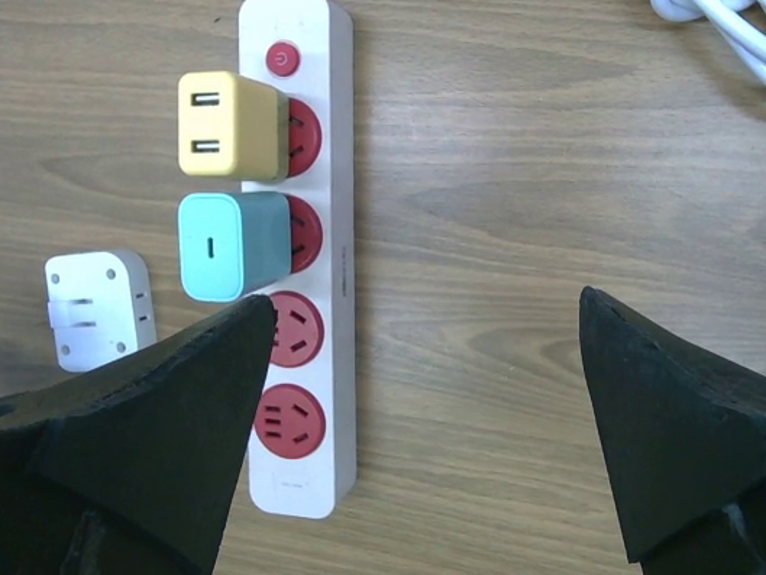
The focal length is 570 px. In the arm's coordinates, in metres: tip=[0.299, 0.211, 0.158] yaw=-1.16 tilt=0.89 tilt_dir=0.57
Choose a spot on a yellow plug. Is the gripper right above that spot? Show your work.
Yellow plug: at (233, 118)
Where the gripper would land: (489, 269)
Offset right in the image: about -0.086 m
Offset up in the image: about 0.064 m
Image right, in the arm's axes = (cos(yaw), sin(yaw)) = (cos(-1.16), sin(-1.16)) = (0.399, -0.917)
Image up, in the arm's axes = (-sin(yaw), cos(yaw)) = (0.917, 0.399)
Move = offset right * image right + offset up * image up = -0.086 * (0.399, -0.917) + 0.064 * (0.917, 0.399) = (0.024, 0.104) m
Goal = tip + move = (0.299, 0.211) + (0.024, 0.104) = (0.323, 0.315) m
Length of the move = sqrt(0.024^2 + 0.104^2) = 0.107 m
Lined up (within 0.02 m)? 0.107 >= 0.02, so no
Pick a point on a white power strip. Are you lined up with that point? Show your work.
White power strip: at (294, 35)
Where the gripper would land: (489, 269)
Offset right in the image: about -0.082 m
Offset up in the image: about 0.109 m
Image right, in the arm's axes = (cos(yaw), sin(yaw)) = (cos(-1.16), sin(-1.16)) = (0.399, -0.917)
Image up, in the arm's axes = (-sin(yaw), cos(yaw)) = (0.917, 0.399)
Move = offset right * image right + offset up * image up = -0.082 * (0.399, -0.917) + 0.109 * (0.917, 0.399) = (0.067, 0.119) m
Goal = tip + move = (0.299, 0.211) + (0.067, 0.119) = (0.366, 0.330) m
Length of the move = sqrt(0.067^2 + 0.119^2) = 0.137 m
Lined up (within 0.02 m)? 0.137 >= 0.02, so no
